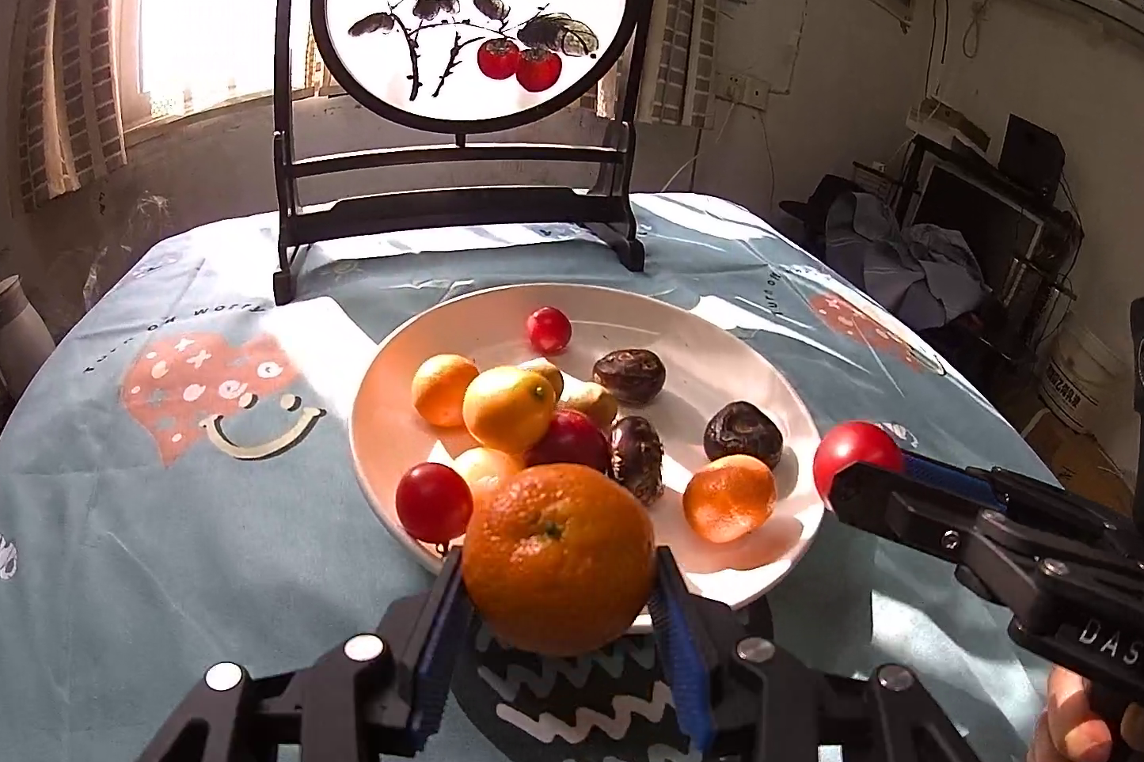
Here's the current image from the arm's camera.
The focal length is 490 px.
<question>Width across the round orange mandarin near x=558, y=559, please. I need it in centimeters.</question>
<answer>Maybe 4.3 centimeters.</answer>
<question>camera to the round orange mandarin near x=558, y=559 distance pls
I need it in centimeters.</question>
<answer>I'd say 9.6 centimeters.</answer>
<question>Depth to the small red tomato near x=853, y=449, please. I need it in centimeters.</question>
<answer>I'd say 12.6 centimeters.</answer>
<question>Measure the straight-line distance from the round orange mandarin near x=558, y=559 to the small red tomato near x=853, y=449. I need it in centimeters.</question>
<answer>Around 9.5 centimeters.</answer>
